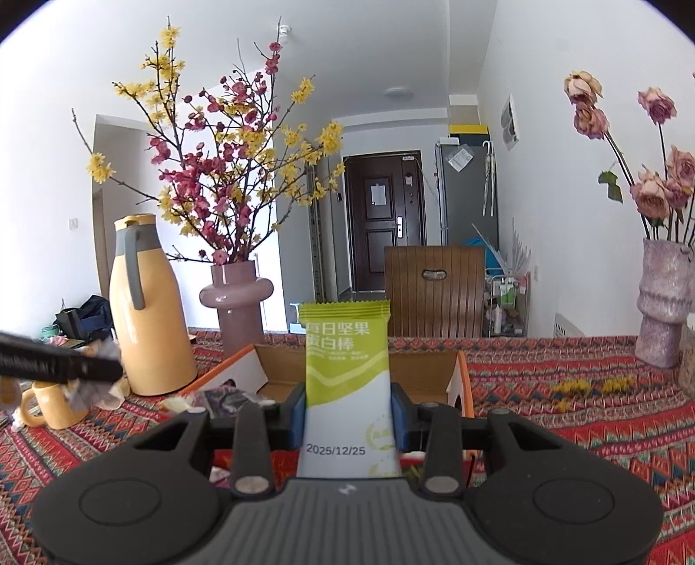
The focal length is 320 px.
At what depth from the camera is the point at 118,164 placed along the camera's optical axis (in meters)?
2.87

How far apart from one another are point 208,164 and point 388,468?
51.4 centimetres

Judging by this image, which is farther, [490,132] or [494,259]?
[490,132]

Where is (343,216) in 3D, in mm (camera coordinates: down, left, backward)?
(-1443, 79, -4658)

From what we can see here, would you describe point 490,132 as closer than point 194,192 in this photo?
No

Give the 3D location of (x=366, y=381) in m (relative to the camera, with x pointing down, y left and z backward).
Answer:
(0.028, -0.007, -0.130)

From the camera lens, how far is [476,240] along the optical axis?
286.5cm

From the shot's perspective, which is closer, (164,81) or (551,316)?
(164,81)

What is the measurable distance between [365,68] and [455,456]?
12.227 ft

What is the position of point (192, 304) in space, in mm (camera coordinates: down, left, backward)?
(-109, 1727, -3278)

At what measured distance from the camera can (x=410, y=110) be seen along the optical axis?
3.84 m

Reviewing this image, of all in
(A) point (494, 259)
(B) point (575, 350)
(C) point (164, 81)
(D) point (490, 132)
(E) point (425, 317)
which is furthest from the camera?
(D) point (490, 132)

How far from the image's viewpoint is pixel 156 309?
0.47m

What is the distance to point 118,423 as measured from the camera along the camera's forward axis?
1.280 ft

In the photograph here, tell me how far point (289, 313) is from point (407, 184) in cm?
280.3

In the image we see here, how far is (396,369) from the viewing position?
460mm

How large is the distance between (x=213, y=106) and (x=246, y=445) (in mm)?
606

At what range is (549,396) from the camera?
406 millimetres

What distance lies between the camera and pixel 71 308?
1929mm

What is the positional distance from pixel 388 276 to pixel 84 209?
267.8 cm

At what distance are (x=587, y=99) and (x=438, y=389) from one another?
56.6 centimetres

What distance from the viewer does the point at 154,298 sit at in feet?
1.52

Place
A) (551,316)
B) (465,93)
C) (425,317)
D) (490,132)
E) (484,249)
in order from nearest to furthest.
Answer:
(484,249)
(425,317)
(551,316)
(490,132)
(465,93)
